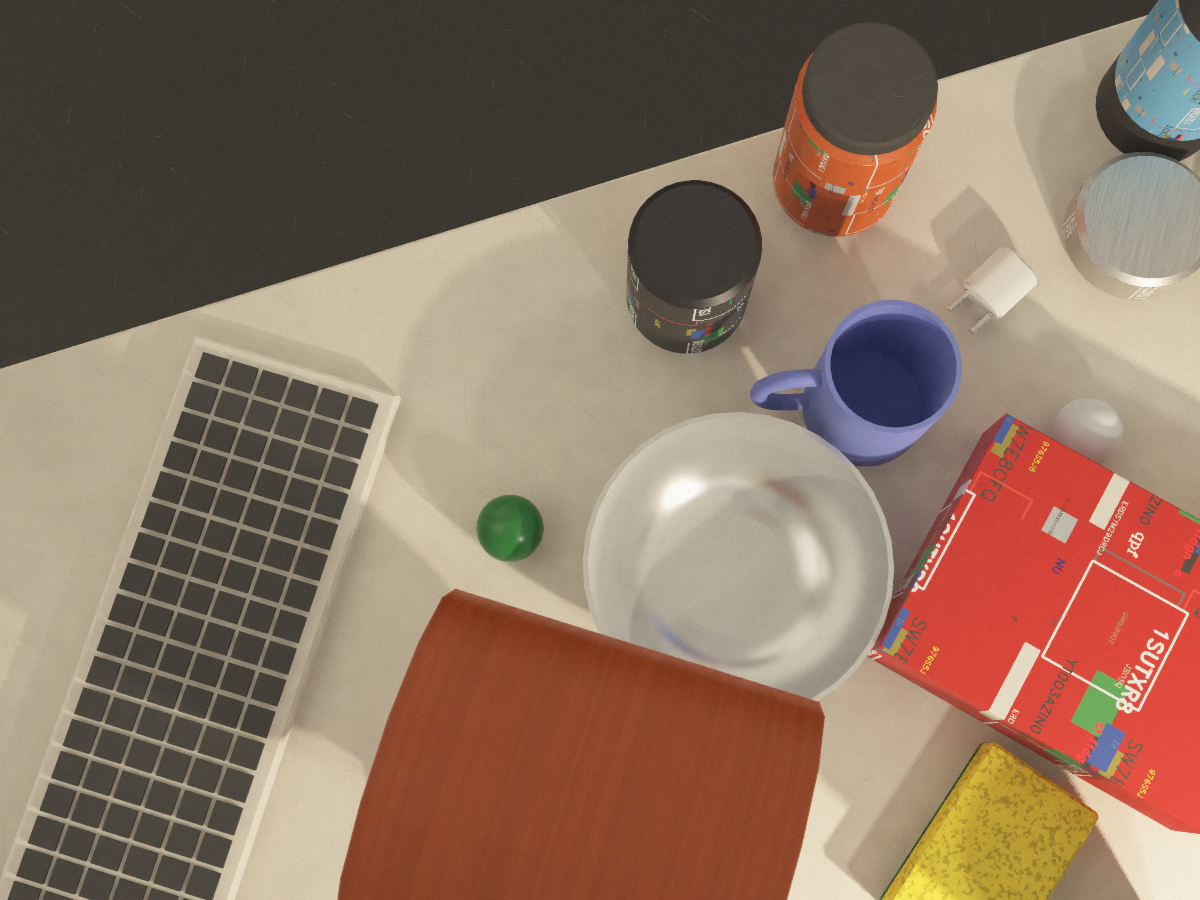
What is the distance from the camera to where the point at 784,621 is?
95.4 cm

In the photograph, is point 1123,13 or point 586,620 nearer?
point 586,620

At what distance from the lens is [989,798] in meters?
0.913

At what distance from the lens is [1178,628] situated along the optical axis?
35.31 inches

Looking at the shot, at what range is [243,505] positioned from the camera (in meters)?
0.957

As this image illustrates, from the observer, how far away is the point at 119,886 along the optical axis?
3.008 ft

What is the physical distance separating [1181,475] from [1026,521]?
5.14 inches

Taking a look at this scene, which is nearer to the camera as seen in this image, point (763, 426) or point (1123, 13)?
point (763, 426)

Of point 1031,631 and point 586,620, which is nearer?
point 1031,631

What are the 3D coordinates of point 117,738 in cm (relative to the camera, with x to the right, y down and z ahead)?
(-27.8, 16.6, 93.2)

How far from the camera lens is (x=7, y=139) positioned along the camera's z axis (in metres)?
1.685

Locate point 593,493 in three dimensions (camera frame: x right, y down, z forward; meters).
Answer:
(-0.004, 0.026, 0.973)

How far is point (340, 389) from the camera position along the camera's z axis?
3.188 feet

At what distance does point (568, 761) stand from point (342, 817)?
23.40 inches

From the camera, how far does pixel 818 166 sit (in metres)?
0.899

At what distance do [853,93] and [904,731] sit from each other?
36.7 centimetres

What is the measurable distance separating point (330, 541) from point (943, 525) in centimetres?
35.5
